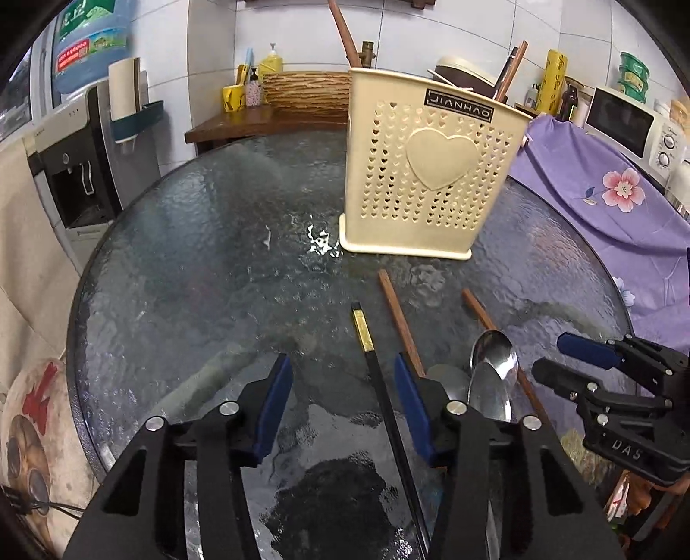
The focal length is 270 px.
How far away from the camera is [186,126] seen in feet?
1.992

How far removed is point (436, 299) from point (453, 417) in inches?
5.92

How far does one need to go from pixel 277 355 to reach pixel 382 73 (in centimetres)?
19.5

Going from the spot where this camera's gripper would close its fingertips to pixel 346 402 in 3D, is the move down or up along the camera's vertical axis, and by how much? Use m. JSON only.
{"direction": "down", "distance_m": 0.032}

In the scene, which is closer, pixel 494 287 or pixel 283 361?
pixel 283 361

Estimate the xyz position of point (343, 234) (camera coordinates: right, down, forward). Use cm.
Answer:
(-0.1, -5.2, 24.7)

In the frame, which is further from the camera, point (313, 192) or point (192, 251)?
point (313, 192)

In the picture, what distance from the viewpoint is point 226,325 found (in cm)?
17.7

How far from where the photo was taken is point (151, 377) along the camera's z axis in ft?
0.459

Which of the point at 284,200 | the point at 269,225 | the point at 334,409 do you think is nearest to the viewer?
the point at 334,409

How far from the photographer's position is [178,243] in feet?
0.771

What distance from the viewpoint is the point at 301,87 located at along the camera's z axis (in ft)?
1.821

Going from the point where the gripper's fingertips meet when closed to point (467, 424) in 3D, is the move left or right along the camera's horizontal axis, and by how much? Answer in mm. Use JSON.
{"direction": "right", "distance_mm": 37}

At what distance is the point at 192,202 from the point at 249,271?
0.171m

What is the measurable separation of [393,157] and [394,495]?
21.6cm

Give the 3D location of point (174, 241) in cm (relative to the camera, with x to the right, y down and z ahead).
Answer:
(-18.1, -5.1, 23.5)

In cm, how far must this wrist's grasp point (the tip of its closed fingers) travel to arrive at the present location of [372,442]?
5.5

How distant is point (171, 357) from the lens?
0.153m

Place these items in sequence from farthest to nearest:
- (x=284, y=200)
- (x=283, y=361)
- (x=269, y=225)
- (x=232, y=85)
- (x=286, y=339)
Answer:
(x=232, y=85)
(x=284, y=200)
(x=269, y=225)
(x=286, y=339)
(x=283, y=361)

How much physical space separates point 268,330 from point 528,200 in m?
0.518

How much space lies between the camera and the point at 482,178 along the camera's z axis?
181mm

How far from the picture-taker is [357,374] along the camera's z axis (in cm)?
16.1

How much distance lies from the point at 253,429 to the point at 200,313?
14.1 centimetres

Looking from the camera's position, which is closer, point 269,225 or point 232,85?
point 269,225

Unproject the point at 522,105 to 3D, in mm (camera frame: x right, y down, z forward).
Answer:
(850, -881, 811)

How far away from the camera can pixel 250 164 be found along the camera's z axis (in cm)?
37.9

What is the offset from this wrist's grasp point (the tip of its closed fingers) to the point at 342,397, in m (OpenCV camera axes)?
(-0.001, 0.030, 0.020)
